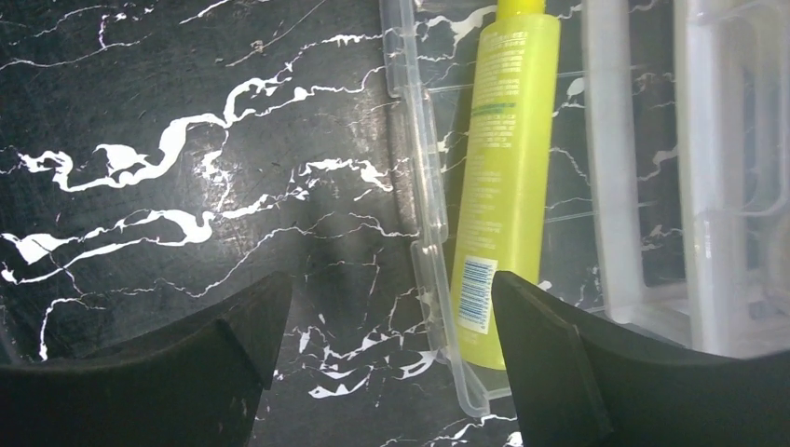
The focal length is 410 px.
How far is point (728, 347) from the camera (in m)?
0.185
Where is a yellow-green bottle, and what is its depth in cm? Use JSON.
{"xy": [506, 176], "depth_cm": 19.1}
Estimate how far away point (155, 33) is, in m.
0.202
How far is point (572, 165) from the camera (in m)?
0.246
